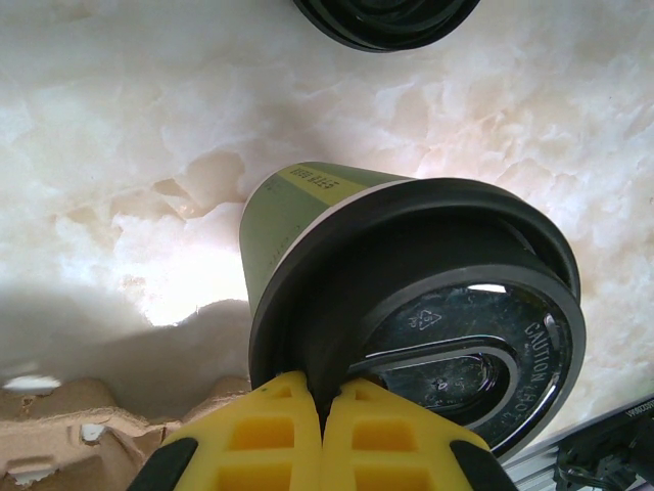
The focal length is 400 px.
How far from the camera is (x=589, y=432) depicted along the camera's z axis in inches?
14.43

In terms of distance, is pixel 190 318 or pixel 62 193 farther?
pixel 190 318

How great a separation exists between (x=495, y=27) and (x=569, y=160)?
10.0cm

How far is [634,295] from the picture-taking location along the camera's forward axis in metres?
0.320

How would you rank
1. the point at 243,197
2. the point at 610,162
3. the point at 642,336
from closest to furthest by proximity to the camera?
the point at 243,197 → the point at 610,162 → the point at 642,336

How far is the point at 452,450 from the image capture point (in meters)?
0.061

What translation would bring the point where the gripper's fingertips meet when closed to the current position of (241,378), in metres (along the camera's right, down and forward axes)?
(-0.044, 0.038, 0.128)

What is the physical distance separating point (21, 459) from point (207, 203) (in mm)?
155

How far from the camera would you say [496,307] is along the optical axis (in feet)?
0.285

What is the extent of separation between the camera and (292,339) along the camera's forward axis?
0.297 feet

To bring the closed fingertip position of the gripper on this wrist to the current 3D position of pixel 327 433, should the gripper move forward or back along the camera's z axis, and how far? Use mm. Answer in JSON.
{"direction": "back", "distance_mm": 28}

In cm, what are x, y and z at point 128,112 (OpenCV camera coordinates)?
(-7.7, -5.5, 16.0)

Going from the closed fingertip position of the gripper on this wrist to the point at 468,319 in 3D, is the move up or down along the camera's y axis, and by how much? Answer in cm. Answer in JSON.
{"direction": "up", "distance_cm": 1.9}

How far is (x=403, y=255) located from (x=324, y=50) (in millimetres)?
132

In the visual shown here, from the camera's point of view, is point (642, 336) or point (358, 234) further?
point (642, 336)

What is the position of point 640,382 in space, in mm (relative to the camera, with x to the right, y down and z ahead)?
(300, 124, 372)

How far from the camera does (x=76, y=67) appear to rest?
149 millimetres

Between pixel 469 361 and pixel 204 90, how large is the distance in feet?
0.471

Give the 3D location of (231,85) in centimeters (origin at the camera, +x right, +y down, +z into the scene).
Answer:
(-3.8, -6.9, 16.9)

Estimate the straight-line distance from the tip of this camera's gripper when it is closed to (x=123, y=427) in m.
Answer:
0.111

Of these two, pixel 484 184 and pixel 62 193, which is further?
pixel 62 193

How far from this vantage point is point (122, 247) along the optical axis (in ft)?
0.583

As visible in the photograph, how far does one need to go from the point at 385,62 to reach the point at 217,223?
10.9 centimetres

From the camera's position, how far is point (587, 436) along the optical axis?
0.363 meters

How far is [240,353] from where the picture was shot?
0.217 meters

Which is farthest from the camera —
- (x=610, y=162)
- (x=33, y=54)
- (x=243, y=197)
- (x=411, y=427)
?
(x=610, y=162)

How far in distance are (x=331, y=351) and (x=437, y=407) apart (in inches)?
1.75
